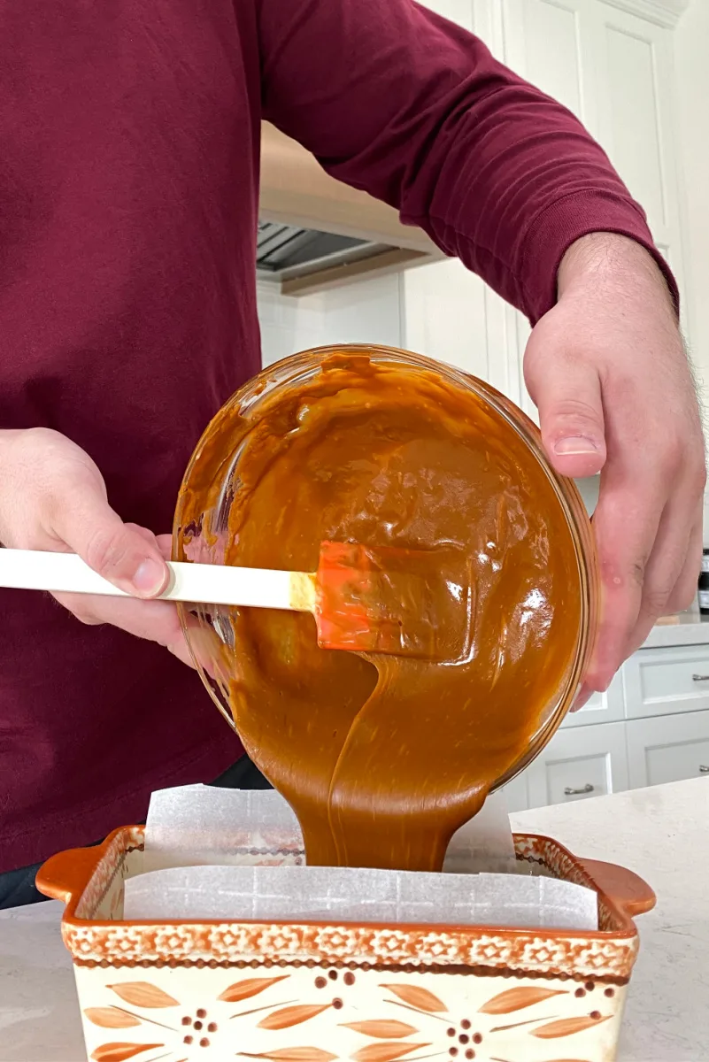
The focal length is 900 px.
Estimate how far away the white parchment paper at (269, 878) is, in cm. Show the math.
Edge pixels: (126, 881), (596, 893)
Physical size ≈ 16.1 cm
Size in the image = √((596 - 126)² + (893 - 881)²) = 470 px
Depth = focal length · physical size / size in the image = 900 · 16.1 / 470 = 30.8 cm
